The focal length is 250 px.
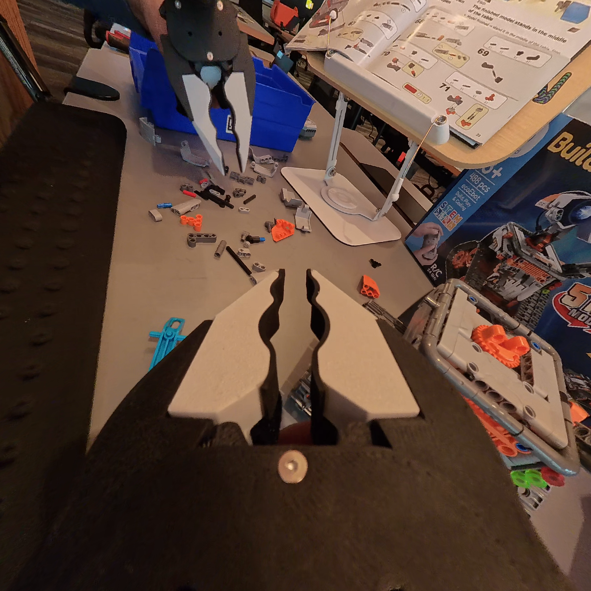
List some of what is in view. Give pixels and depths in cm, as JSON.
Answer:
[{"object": "instruction booklet", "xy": [448, 64], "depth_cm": 29.9}, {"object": "blue bin", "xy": [281, 105], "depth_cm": 45.4}, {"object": "black mat", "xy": [48, 255], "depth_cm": 19.2}, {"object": "printed box", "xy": [511, 255], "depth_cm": 30.2}]

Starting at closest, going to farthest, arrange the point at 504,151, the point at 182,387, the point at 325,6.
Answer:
the point at 182,387, the point at 504,151, the point at 325,6

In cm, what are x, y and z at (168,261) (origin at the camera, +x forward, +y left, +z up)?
(25.2, 12.9, 3.4)

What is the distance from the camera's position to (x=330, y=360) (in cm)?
7.8

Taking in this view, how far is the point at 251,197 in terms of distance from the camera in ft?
1.222

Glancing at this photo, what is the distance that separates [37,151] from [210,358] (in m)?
0.347

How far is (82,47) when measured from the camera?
2.526 meters

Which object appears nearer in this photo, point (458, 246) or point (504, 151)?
point (504, 151)

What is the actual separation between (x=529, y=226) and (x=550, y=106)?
0.127 metres

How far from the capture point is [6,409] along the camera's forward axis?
131 millimetres

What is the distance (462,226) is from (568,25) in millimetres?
222

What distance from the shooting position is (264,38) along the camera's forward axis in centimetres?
150.0

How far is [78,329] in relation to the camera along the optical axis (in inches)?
6.79

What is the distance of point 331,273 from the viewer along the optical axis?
329mm

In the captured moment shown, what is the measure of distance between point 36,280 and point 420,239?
0.472 meters

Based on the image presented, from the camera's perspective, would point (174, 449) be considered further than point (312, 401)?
No

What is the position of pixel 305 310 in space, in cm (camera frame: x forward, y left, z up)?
(27.3, -1.1, -1.6)

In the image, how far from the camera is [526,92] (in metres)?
0.271
